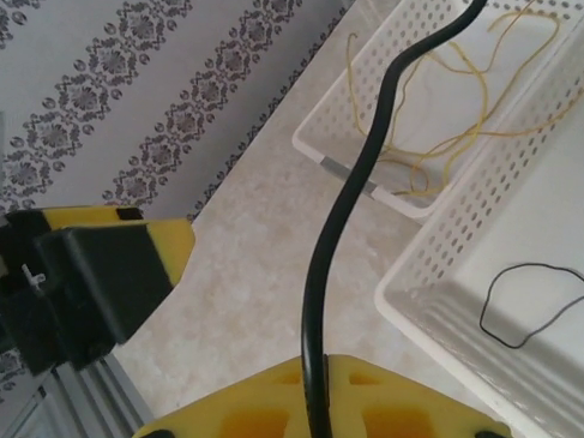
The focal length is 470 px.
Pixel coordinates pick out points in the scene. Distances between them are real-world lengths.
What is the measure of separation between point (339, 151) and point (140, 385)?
0.383 m

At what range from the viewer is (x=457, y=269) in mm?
435

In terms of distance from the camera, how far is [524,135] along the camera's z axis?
40.6 centimetres

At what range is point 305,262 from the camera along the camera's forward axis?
21.67 inches

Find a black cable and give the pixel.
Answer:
(337, 231)

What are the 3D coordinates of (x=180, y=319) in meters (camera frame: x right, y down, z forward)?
(-0.142, 0.129, 0.622)

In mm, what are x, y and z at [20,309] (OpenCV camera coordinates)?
(-124, 41, 226)

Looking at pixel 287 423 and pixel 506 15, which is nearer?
pixel 287 423

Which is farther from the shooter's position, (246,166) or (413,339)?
(246,166)

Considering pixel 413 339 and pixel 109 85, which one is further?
pixel 109 85

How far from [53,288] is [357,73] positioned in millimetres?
423

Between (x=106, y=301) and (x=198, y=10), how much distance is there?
0.546 m

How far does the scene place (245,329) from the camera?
0.556 m

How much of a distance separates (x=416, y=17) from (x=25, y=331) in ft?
1.702

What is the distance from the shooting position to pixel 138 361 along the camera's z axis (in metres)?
0.632

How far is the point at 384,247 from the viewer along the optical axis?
0.499 m

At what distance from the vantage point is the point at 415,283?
0.407 m

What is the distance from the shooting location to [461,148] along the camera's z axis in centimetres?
49.7
